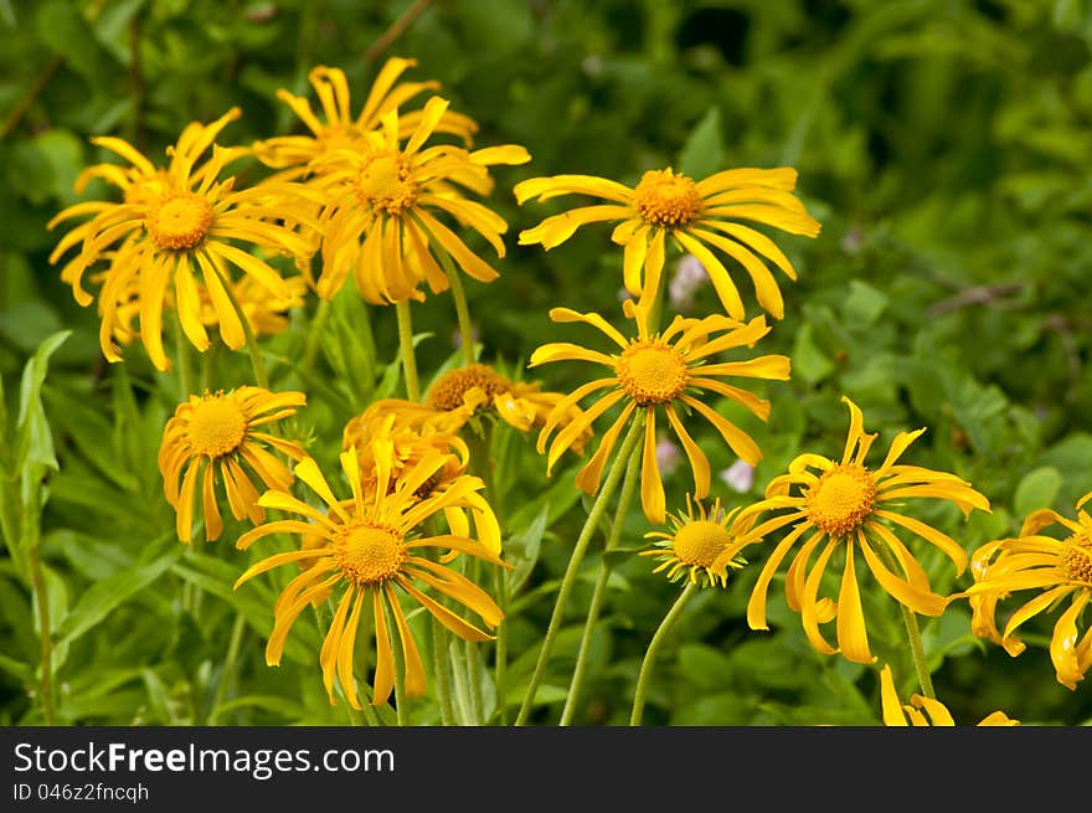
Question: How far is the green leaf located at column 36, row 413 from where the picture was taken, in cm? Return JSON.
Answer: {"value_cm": 67.1}

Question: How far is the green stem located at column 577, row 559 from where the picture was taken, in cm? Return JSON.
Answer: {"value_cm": 58.2}

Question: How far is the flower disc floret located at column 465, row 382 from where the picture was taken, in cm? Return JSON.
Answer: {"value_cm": 62.3}

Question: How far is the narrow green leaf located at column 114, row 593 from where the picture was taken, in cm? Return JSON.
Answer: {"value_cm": 68.6}

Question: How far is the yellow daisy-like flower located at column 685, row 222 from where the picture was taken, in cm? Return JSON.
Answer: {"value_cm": 60.0}

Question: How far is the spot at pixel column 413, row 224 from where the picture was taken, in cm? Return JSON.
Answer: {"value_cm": 60.7}

